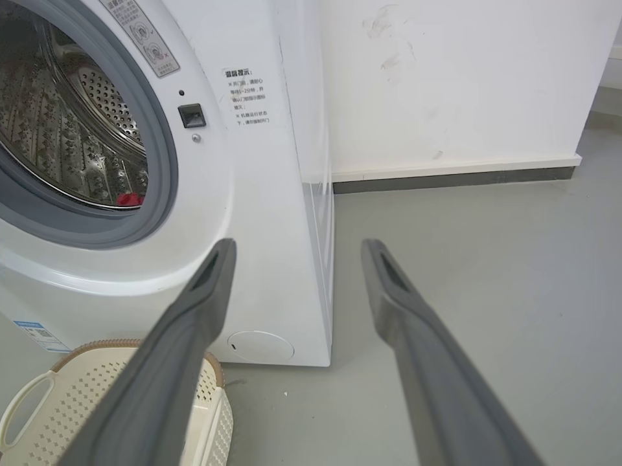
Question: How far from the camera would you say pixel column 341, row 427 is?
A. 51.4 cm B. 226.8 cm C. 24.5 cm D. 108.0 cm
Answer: A. 51.4 cm

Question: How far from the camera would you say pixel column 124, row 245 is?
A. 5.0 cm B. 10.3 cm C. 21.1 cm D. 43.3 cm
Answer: D. 43.3 cm

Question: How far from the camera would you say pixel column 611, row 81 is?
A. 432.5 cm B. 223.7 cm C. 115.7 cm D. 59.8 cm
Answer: C. 115.7 cm

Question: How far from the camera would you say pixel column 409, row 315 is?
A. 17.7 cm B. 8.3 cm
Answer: B. 8.3 cm

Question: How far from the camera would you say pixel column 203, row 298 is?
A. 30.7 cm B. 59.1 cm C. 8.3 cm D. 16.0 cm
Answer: C. 8.3 cm

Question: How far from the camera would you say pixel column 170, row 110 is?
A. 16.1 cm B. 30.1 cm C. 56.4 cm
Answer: B. 30.1 cm

